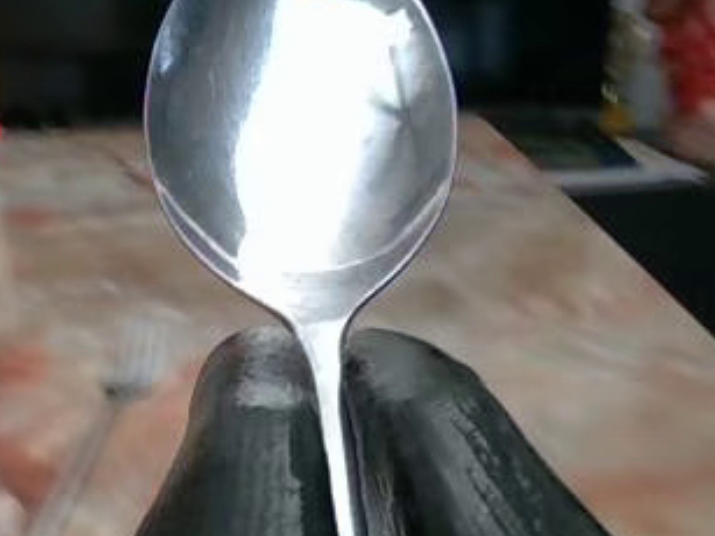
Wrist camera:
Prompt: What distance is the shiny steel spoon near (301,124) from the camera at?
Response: around 121 mm

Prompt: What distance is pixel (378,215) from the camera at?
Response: around 120 mm

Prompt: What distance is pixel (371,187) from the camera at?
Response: around 121 mm

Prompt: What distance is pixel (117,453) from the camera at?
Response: around 347 mm

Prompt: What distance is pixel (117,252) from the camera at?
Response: around 591 mm

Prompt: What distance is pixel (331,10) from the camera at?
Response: around 124 mm

